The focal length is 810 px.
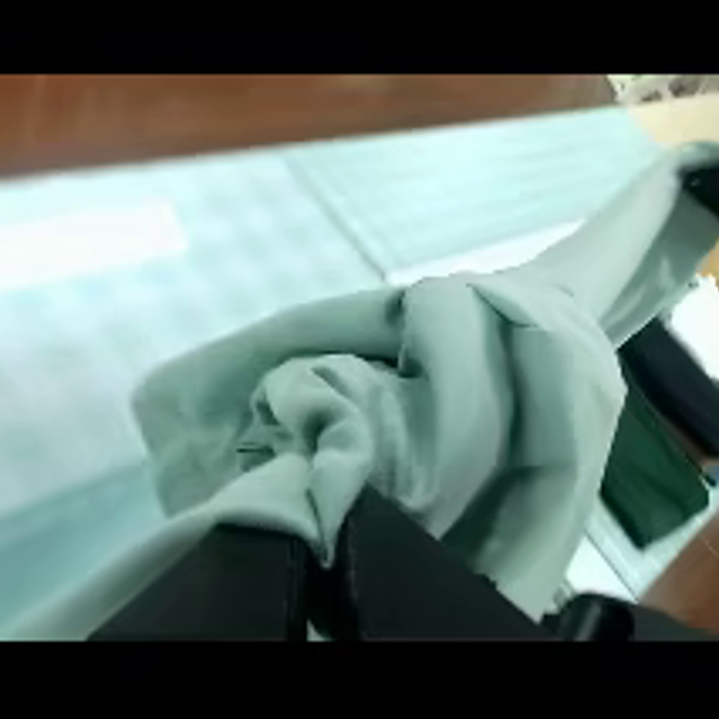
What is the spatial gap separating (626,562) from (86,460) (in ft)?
2.163

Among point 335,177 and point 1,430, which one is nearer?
point 1,430

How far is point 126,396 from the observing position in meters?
0.791

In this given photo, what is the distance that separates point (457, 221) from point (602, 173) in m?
0.539

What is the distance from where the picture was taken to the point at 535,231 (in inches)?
55.37

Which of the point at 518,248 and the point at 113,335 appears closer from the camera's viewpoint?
the point at 113,335

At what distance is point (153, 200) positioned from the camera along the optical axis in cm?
98.3

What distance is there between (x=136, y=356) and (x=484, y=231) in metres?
0.689

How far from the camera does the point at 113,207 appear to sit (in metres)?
0.943

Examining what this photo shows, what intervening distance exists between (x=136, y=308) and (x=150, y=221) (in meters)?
0.144

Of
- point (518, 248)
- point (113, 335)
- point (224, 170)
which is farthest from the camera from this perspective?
point (518, 248)

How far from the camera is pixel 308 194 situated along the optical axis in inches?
45.26

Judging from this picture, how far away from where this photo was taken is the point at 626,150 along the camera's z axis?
1830 mm

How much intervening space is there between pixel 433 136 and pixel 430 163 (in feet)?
0.296

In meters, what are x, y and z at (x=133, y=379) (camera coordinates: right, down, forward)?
(-0.227, 0.020, 0.808)

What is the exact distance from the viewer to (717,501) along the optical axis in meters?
1.178

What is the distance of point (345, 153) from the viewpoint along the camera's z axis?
1.260m

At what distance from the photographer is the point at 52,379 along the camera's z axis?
2.498 ft

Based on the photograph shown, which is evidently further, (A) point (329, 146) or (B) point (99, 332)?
(A) point (329, 146)

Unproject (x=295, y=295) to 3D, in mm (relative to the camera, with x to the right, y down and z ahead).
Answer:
(-80, -80, 1006)

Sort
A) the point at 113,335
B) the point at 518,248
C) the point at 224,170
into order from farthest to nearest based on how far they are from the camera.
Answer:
the point at 518,248, the point at 224,170, the point at 113,335

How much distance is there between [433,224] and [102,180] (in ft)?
1.703

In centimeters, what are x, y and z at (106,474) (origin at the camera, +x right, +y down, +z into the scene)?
(-23.0, 10.4, 72.8)
